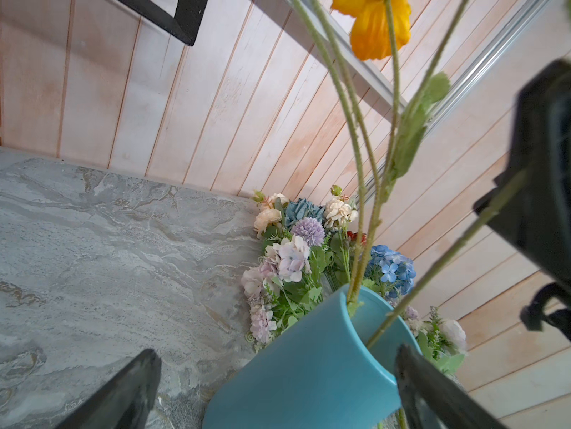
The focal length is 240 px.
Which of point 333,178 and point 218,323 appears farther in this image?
point 333,178

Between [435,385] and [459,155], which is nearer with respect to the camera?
[435,385]

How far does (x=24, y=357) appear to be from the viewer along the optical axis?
203 millimetres

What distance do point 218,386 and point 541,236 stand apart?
31.4 cm

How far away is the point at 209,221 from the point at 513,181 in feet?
1.454

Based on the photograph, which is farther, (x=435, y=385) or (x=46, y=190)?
(x=46, y=190)

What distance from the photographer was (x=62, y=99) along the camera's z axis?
1.166ft

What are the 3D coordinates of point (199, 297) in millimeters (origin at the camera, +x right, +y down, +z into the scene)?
(-127, 115, 345)

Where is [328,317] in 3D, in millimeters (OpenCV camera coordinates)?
(28, 65, 159)

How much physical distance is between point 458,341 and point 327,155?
0.499m

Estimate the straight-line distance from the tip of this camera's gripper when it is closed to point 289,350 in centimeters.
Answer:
9.2

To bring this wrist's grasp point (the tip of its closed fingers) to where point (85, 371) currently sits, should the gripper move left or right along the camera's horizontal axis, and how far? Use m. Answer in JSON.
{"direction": "left", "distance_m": 0.189}

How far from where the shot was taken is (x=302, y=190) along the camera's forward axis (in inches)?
29.89

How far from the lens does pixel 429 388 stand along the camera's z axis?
0.240ft

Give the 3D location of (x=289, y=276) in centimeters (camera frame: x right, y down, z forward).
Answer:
(0.5, 8.6, 34.9)

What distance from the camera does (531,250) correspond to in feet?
0.376

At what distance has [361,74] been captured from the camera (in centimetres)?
53.3

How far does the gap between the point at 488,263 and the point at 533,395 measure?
28.6cm

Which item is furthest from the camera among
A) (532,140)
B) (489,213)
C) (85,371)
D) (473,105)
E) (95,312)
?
(473,105)

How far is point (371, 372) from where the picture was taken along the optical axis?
13.4 centimetres

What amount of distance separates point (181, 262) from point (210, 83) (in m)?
0.306

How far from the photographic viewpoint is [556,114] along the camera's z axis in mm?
91

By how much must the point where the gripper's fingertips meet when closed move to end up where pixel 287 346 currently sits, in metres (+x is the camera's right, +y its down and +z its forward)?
(0.006, 0.041, 0.089)

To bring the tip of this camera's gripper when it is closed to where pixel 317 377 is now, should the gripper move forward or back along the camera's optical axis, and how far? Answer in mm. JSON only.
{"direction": "forward", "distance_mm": 59}

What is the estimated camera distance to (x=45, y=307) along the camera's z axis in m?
0.235

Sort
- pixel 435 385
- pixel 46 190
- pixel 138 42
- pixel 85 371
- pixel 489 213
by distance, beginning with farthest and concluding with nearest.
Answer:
pixel 138 42
pixel 46 190
pixel 85 371
pixel 489 213
pixel 435 385

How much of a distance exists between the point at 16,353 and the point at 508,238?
14.93 inches
